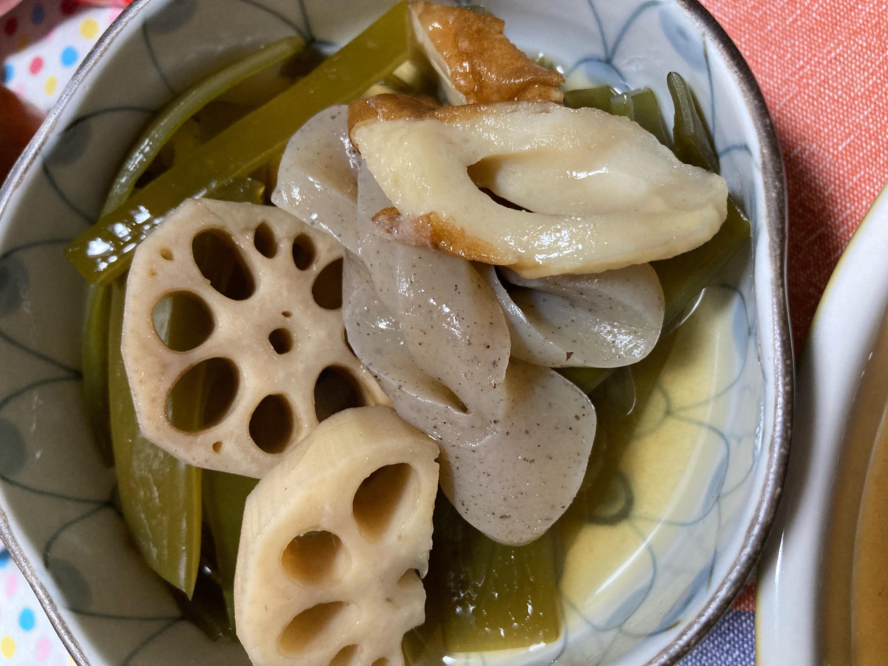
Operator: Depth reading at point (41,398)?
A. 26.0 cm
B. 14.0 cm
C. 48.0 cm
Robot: B
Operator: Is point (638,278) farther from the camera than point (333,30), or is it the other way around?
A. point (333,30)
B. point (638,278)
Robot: A
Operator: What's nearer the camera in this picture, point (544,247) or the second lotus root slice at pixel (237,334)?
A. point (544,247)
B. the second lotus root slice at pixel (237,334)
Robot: A
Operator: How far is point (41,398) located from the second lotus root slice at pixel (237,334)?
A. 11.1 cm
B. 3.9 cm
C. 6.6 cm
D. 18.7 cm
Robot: B
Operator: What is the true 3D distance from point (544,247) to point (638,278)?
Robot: 1.7 cm.
